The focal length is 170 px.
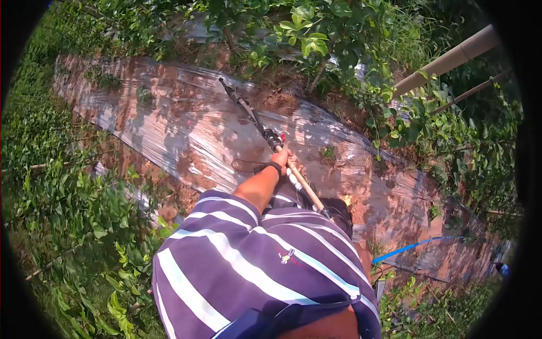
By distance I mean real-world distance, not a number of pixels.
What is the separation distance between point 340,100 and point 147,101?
1.836 meters

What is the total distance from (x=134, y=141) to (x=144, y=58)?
982 millimetres

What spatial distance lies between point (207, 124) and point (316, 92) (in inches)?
35.86

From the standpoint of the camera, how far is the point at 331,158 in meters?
1.228

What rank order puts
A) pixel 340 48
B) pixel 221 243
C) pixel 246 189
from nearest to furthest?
pixel 221 243
pixel 246 189
pixel 340 48

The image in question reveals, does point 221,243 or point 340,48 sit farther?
point 340,48

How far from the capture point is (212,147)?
1.338 metres

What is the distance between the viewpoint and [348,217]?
2.428 feet

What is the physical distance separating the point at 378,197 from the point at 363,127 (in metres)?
0.599

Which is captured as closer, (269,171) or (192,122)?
(269,171)

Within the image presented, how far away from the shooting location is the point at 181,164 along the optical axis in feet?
4.417

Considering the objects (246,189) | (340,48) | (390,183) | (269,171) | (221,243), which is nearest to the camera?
(221,243)

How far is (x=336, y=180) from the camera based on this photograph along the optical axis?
124.7cm

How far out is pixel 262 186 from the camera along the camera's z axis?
0.447 metres

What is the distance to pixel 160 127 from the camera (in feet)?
4.528

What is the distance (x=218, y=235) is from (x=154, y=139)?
155.0 cm

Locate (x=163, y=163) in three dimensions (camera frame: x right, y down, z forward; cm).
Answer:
(-88.3, 0.2, 135.9)

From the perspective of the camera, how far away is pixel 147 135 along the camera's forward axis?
4.532 ft

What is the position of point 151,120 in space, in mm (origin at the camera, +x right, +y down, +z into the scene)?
(-1090, -412, 1405)

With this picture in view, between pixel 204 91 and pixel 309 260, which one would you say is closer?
pixel 309 260

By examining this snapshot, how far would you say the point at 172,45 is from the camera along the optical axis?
54.24 inches

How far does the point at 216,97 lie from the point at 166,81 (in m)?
0.607

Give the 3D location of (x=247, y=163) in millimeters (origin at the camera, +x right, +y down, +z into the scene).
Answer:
(-127, 2, 1301)
